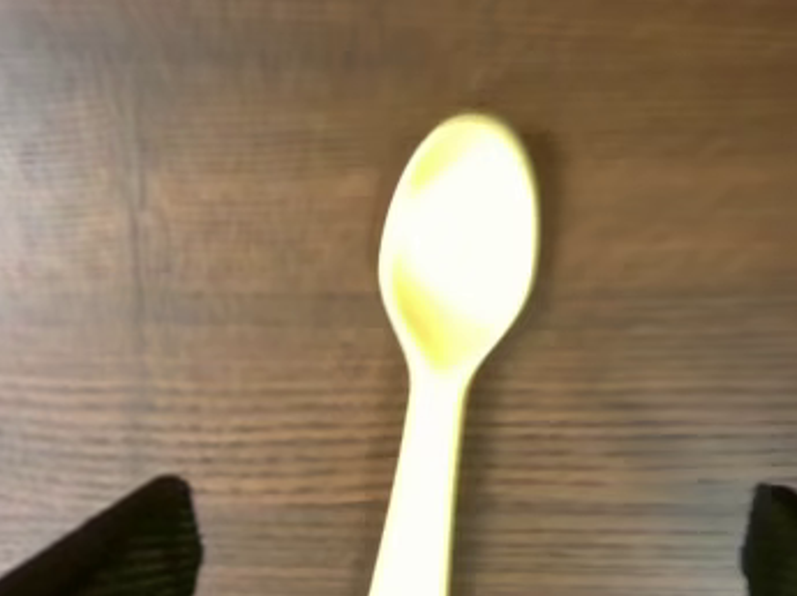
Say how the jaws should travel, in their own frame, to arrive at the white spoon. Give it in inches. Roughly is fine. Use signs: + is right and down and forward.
[+0, +0, +3]
